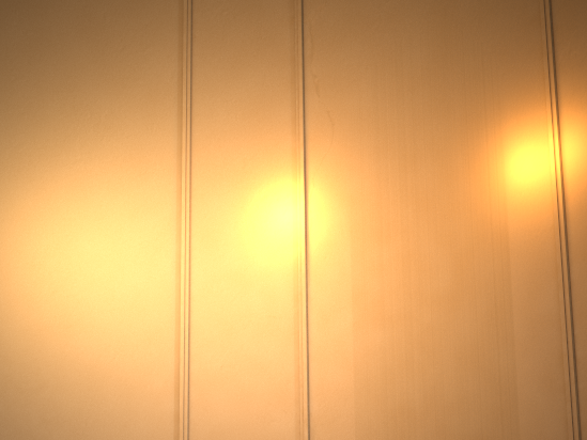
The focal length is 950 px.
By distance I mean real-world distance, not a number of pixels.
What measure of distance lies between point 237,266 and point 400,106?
117 cm

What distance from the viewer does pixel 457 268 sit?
4328 millimetres

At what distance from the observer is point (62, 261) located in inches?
204

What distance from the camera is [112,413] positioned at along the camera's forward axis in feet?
16.1

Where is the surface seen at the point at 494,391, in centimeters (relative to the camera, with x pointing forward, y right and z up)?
(407, 87, -74)

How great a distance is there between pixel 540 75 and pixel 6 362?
10.1ft

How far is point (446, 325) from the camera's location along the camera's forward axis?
430cm

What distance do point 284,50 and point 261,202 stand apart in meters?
0.84

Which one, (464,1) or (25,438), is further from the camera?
(25,438)

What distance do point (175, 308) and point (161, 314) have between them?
84mm

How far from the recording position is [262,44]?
5.24 metres

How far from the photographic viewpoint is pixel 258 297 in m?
4.87

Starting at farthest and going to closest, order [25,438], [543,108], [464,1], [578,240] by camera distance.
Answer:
[25,438] → [464,1] → [543,108] → [578,240]

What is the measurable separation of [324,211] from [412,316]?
750 millimetres

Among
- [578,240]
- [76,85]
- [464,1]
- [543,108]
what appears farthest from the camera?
[76,85]

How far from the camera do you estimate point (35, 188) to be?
208 inches

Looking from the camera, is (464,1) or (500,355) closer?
(500,355)

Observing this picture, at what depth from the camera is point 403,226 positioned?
15.0 ft

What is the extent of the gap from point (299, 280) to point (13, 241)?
1633 mm

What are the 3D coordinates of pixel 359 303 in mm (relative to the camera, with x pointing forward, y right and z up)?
(4600, 323, -409)

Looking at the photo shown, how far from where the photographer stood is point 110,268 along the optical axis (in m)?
5.13

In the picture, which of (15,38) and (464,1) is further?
(15,38)

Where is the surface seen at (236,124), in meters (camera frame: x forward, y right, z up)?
(5.18, -0.31, 0.51)
